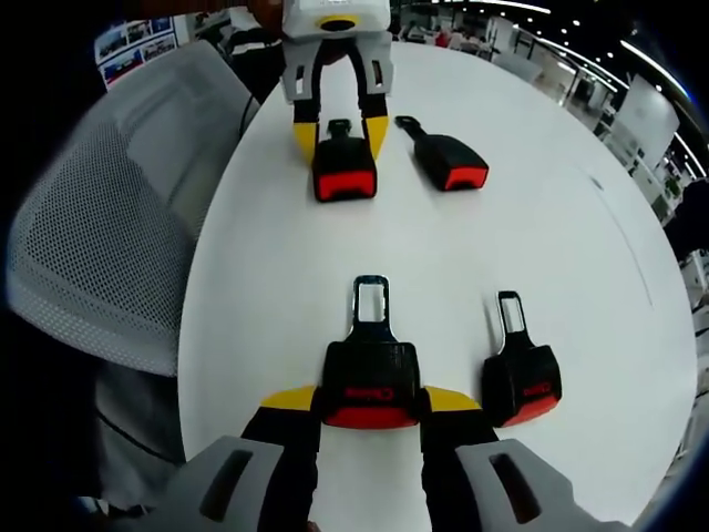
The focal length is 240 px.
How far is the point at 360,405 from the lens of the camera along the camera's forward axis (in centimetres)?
9.7

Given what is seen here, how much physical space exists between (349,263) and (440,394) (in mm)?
107

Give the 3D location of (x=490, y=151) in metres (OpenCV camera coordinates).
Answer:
(0.170, -0.164, 0.247)

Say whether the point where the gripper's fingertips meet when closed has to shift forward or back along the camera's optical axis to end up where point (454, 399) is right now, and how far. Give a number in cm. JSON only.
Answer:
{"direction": "back", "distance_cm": 4.0}

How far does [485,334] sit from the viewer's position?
143mm

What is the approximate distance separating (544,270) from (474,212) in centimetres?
8.6

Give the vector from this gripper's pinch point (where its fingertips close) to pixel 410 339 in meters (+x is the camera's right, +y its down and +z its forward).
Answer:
(0.026, -0.021, 0.017)

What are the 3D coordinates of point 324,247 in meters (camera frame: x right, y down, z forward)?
(-0.028, -0.020, 0.173)

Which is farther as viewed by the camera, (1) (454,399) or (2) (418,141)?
(2) (418,141)

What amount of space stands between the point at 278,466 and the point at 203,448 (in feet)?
0.402

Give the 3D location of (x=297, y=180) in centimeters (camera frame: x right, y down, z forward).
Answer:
(-6.3, -9.2, 21.0)

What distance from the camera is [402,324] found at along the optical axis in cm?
14.7

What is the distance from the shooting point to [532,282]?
0.528 feet

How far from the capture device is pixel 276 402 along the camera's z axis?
3.23 inches

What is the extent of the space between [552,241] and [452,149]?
13.9cm

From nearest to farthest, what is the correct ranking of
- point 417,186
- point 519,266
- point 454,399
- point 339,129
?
point 454,399, point 519,266, point 417,186, point 339,129

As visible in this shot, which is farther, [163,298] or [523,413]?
[163,298]

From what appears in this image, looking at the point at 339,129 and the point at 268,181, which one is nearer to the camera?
the point at 268,181

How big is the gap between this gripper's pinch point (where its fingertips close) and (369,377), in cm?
2.2

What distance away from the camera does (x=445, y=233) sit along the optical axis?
0.181 m

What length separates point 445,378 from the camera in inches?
5.15

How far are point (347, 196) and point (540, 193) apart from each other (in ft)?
0.770

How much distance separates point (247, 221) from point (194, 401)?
15.5 cm

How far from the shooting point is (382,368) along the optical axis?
0.110 meters

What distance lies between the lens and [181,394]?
11.8cm

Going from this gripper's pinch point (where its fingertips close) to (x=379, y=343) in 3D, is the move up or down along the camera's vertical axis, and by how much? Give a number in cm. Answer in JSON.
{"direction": "up", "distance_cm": 2.6}

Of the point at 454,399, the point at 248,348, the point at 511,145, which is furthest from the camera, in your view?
the point at 511,145
